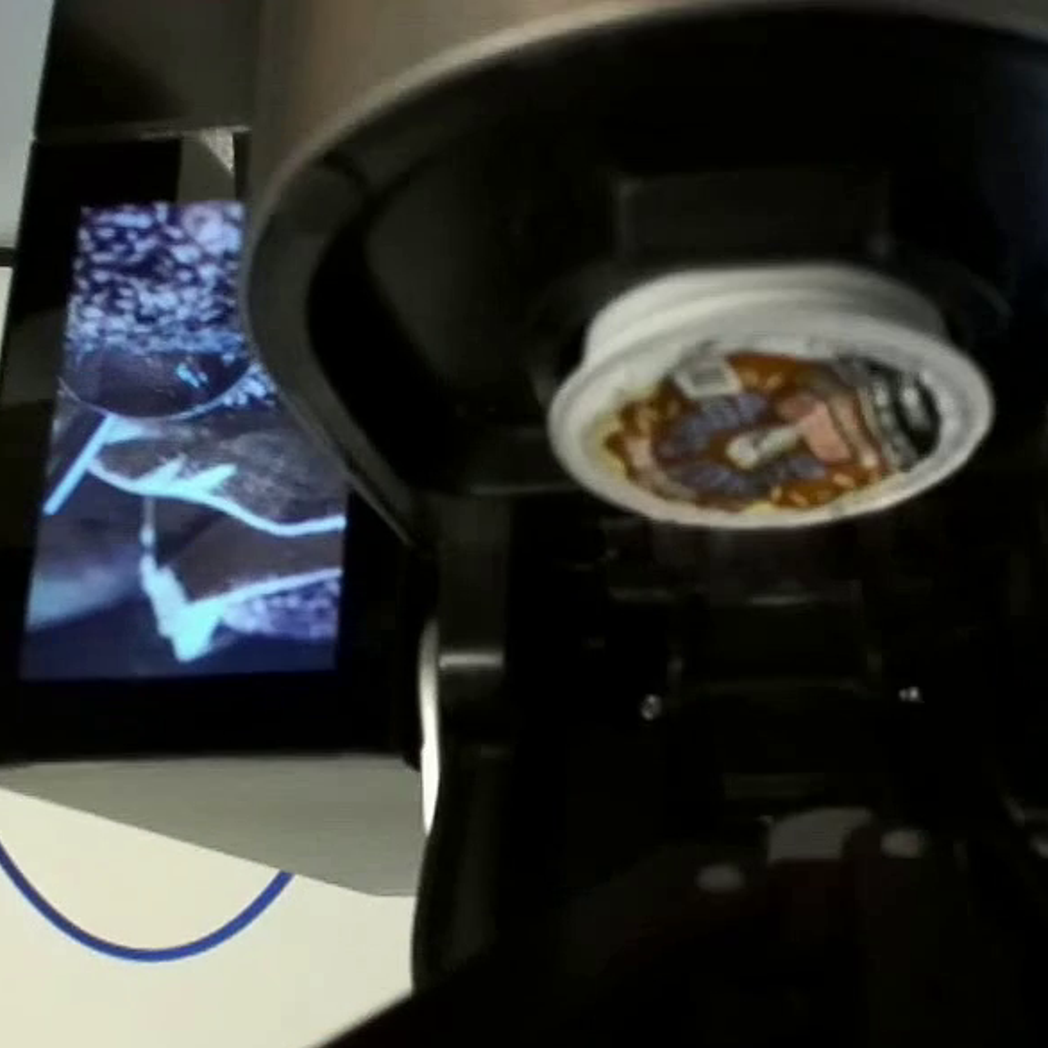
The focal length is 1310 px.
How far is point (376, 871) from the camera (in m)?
0.362
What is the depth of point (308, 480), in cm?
22.9
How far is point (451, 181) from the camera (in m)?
0.127
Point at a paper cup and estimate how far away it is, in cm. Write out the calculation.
Position in the image: (775, 405)
Opposite edges: (554, 411), (989, 386)
Size in pixels = √((989 − 554)² + (411 − 386)²) = 436 px
Real size ≈ 4.8 cm
Depth = focal length × real size ÷ size in pixels = 1310 × 4.8 ÷ 436 = 14.4 cm
